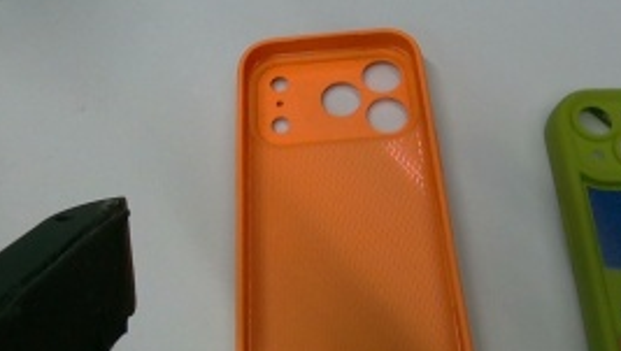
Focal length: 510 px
Prompt: depth from camera for the orange phone case at column 352, row 247
Use a full sentence.
Response: Relative to the camera, the orange phone case at column 352, row 247 sits at a depth of 7.3 inches.

Prompt: closer to camera: the spot at column 24, row 208 or the spot at column 89, row 212? Use a full sentence.
Response: Of the spot at column 24, row 208 and the spot at column 89, row 212, the camera is closer to the spot at column 89, row 212.

Prompt: Out of the spot at column 296, row 135 and the spot at column 582, row 249, which one is the farther away? Use a full sentence.
Response: Of the pair the spot at column 296, row 135 and the spot at column 582, row 249, the one farther out is the spot at column 296, row 135.

Prompt: What's the depth of the spot at column 505, row 173 in this frame? Use a full sentence.
Response: The distance between the lens and the spot at column 505, row 173 is 7.6 inches.

Prompt: Range to the spot at column 247, row 194? Use a full sentence.
Response: The distance from the camera to the spot at column 247, row 194 is 7.9 inches.

Prompt: Using depth, how far is the spot at column 24, row 208 from the orange phone case at column 352, row 247? Use a full sentence.
Response: The Euclidean distance from the spot at column 24, row 208 to the orange phone case at column 352, row 247 measures 5.3 inches.

Prompt: Work out how far the spot at column 519, row 124 is from the camera's viewpoint. Use a full sentence.
Response: As far as I can tell, the spot at column 519, row 124 is 8.0 inches from the camera.

Prompt: Can you measure the spot at column 89, row 212 to the spot at column 505, row 173? Use a full sentence.
Response: The distance of the spot at column 89, row 212 from the spot at column 505, row 173 is about 6.2 inches.

